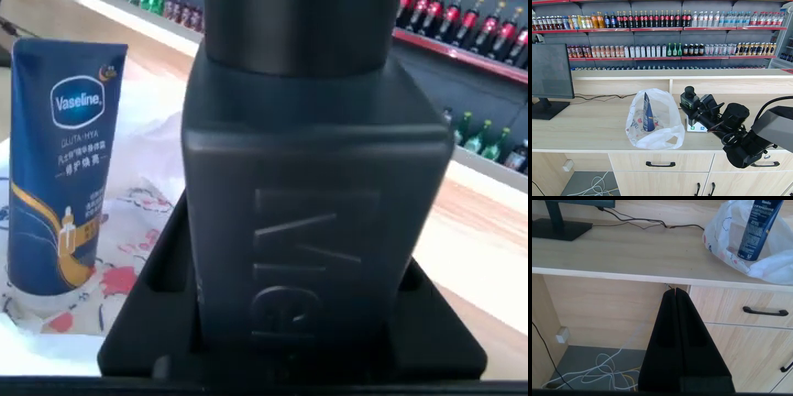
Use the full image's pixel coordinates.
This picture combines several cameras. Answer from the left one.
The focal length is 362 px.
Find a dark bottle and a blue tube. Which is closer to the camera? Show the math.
Dark bottle: at (313, 188), depth ≈ 5.1 cm
Blue tube: at (65, 165), depth ≈ 21.6 cm
Depths: 5.1 < 21.6
Closer: dark bottle
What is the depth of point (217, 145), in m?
0.048
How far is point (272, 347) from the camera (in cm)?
7.5
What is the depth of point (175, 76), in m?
0.589
